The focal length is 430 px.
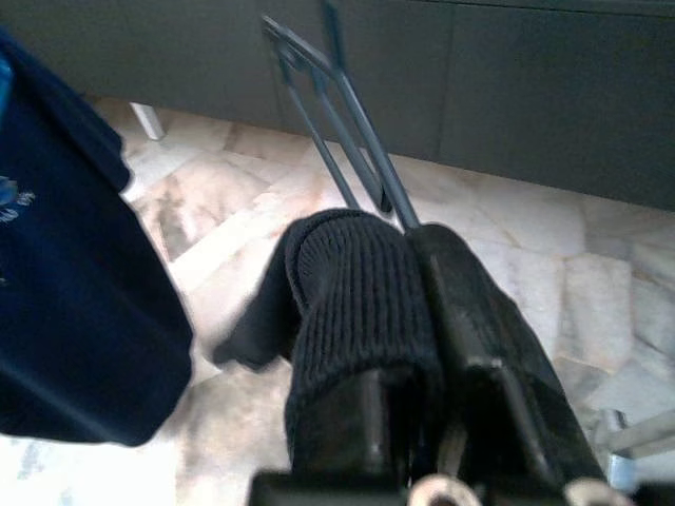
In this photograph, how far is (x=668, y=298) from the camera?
85.0 cm

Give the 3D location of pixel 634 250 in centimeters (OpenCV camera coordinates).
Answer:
(64.8, 0.3, 91.9)

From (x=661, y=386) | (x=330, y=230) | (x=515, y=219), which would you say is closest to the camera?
(x=330, y=230)

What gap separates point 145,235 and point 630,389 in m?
0.868

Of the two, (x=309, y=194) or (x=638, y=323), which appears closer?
(x=638, y=323)

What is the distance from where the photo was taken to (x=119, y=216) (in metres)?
0.567

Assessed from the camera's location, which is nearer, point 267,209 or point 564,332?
point 564,332

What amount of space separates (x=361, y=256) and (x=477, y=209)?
1.036 meters

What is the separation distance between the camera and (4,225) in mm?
441

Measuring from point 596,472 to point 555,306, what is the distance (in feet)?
2.957

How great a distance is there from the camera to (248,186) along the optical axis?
1196mm

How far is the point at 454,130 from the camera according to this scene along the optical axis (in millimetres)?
791

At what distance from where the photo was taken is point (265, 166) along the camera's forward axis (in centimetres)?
124.2

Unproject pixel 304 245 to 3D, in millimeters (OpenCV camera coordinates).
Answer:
(-7, -1, 87)

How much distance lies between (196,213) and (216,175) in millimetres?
152

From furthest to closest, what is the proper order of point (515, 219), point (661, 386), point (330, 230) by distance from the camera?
point (515, 219) → point (661, 386) → point (330, 230)

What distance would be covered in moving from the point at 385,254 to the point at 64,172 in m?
0.532

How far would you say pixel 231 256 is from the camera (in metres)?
1.045

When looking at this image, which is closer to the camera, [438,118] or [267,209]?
[438,118]

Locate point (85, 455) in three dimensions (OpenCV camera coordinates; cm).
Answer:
(-47.1, 38.8, 79.4)

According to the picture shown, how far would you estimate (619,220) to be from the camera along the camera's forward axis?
0.969 metres

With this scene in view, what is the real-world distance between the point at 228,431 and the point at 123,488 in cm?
19.9

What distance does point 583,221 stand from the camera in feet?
3.213
